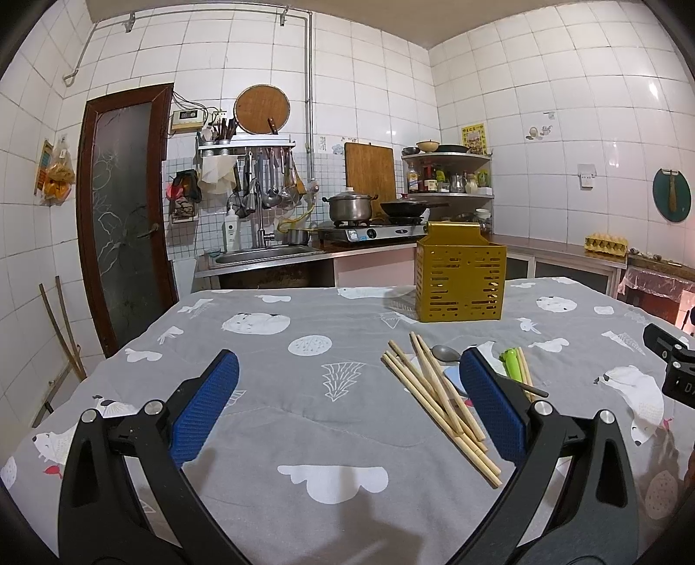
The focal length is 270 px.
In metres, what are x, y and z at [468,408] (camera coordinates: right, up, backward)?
(0.119, -0.130, -0.222)

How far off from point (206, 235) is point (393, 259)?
1100 mm

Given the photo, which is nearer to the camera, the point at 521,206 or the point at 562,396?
the point at 562,396

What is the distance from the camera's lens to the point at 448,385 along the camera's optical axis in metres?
0.252

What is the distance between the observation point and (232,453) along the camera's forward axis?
173 millimetres

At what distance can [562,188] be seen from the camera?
1365 mm

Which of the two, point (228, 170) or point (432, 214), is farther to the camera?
point (432, 214)

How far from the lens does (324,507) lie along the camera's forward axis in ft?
0.429

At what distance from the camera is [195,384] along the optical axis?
0.077 metres

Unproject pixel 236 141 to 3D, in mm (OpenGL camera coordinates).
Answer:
(-649, 798, -1341)

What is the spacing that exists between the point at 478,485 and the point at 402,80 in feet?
8.654

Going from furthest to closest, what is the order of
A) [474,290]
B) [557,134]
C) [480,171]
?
[480,171]
[557,134]
[474,290]

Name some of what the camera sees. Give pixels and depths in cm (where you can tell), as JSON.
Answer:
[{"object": "sink counter", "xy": [261, 257]}, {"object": "green-handled utensil", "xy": [512, 365], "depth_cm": 26.9}, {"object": "yellow slotted utensil holder", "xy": [460, 281], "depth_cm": 41.8}, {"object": "grey cloth", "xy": [304, 374], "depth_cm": 29.9}, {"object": "metal spoon", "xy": [445, 353], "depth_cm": 31.4}, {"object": "door", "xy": [122, 208], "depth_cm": 113.2}]

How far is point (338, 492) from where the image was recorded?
0.144 meters

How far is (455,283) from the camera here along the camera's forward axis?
1.376 ft

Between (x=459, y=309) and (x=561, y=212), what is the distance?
1728 millimetres

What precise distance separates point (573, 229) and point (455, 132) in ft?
4.450

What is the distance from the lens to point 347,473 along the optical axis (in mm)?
162
